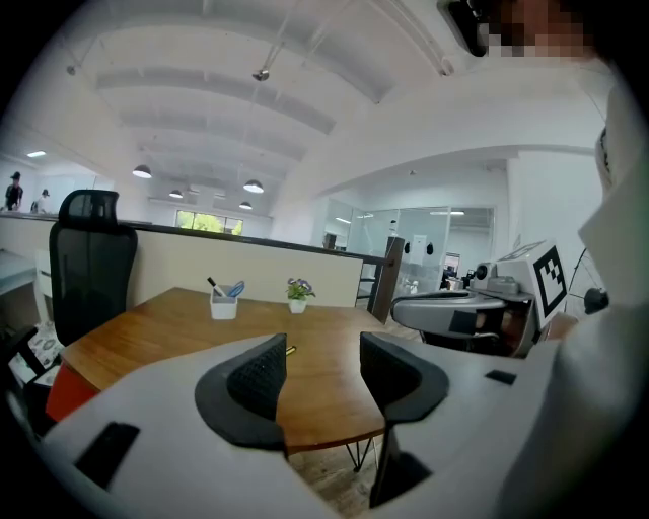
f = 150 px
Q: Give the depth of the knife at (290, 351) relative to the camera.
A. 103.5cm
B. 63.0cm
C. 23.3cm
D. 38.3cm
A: D. 38.3cm
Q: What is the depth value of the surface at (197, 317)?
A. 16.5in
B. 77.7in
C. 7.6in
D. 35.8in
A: A. 16.5in
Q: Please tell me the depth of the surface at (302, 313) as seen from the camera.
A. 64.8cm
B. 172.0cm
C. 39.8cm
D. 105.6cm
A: A. 64.8cm
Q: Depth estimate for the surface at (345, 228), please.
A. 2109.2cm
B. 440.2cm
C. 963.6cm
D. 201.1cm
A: B. 440.2cm
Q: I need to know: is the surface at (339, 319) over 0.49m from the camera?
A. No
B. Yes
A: B. Yes
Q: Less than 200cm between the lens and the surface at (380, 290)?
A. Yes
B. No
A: A. Yes
